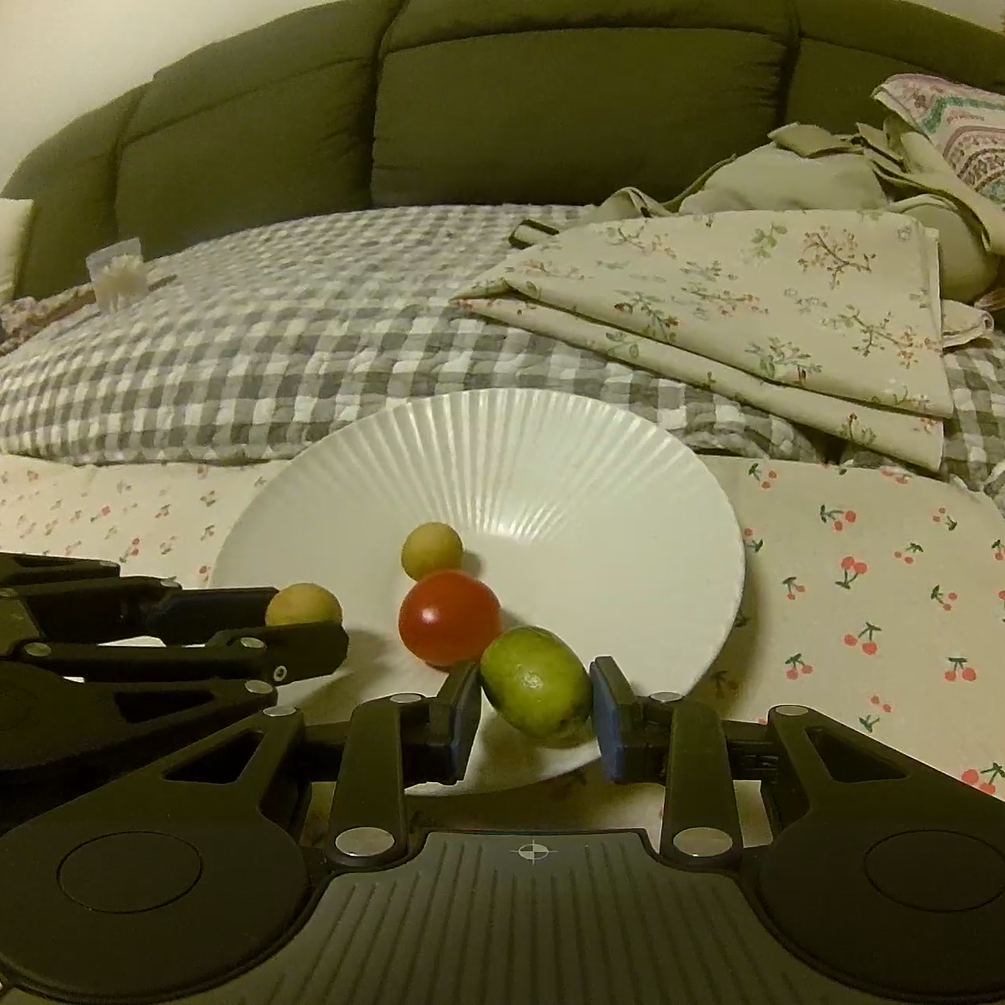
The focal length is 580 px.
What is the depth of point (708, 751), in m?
0.078
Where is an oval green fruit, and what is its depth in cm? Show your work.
Pixel: (536, 685)
Opposite edges: (506, 722), (577, 657)
Span in pixels = √((577 − 506)² + (722 − 657)²) = 96 px
True span ≈ 2.3 cm
Depth = focal length × true span ÷ span in pixels = 580 × 2.3 ÷ 96 = 13.9 cm
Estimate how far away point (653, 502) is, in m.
0.243
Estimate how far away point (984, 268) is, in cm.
30.0
